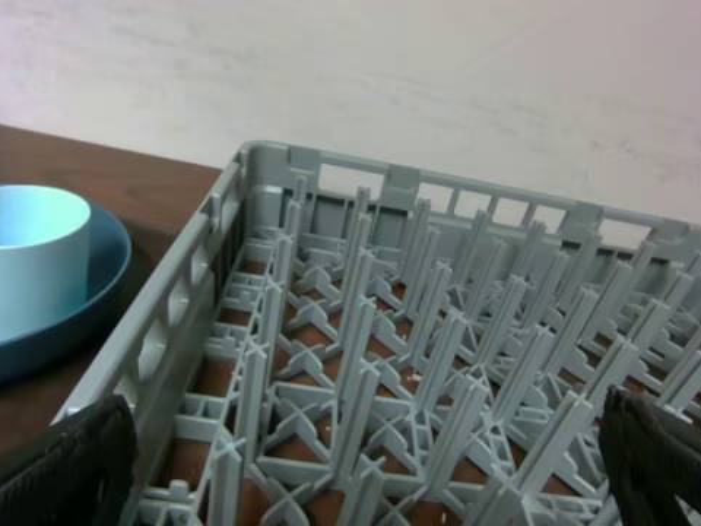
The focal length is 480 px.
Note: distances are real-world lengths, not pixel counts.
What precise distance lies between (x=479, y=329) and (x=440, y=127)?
275mm

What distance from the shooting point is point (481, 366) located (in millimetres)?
359

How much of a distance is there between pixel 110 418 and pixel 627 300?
50.3 cm

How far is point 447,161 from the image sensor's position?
583 mm

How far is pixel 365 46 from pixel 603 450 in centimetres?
51.8

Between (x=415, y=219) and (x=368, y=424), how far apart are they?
195mm

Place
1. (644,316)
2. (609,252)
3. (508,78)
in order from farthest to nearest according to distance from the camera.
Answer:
(508,78) → (609,252) → (644,316)

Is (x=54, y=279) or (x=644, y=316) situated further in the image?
(x=644, y=316)

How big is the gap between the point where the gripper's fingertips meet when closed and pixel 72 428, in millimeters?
51

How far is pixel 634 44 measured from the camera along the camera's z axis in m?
0.508

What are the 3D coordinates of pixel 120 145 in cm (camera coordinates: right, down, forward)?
(-28.9, -14.8, 59.6)

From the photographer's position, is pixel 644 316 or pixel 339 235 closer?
pixel 644 316

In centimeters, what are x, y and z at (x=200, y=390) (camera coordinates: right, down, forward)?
(-9.4, 8.1, 30.1)

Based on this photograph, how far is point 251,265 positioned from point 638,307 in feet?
1.275

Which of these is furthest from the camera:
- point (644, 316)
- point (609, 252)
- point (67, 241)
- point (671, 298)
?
point (609, 252)

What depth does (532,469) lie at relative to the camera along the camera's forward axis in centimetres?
25.4

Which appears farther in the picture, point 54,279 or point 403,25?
point 403,25

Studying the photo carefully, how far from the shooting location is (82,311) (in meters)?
0.283

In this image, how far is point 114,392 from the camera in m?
0.191

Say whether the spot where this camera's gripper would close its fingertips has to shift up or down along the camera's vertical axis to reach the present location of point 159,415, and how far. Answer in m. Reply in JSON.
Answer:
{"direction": "down", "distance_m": 0.043}

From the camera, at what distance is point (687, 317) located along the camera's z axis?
474 mm

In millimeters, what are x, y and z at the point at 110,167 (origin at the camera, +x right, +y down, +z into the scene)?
(-278, -111, 549)

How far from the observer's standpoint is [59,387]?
286 mm

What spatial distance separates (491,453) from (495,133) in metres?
0.399

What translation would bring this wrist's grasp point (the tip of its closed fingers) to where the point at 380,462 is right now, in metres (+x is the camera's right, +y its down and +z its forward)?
(0.016, 0.079, 0.176)

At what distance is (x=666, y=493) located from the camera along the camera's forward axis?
69 millimetres

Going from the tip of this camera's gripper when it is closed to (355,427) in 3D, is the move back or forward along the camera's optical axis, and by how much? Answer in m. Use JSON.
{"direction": "forward", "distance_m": 0.144}
